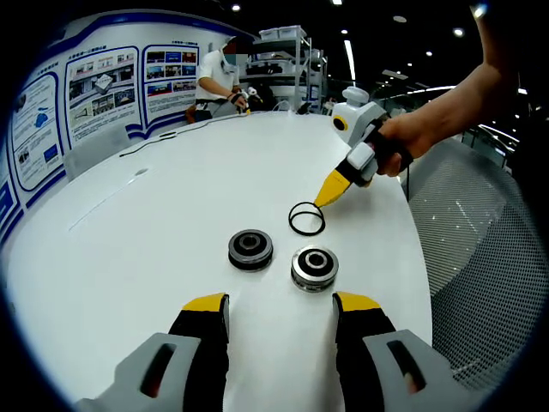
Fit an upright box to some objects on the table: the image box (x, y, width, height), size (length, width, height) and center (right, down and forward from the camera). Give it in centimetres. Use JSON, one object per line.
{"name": "round metal bearing", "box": [291, 245, 48, 47], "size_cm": [3.9, 3.7, 2.1], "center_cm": [3.4, 5.7, 14.8]}
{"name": "round metal bearing", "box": [228, 229, 45, 42], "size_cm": [3.9, 3.8, 2.1], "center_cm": [-2.2, 4.3, 16.7]}

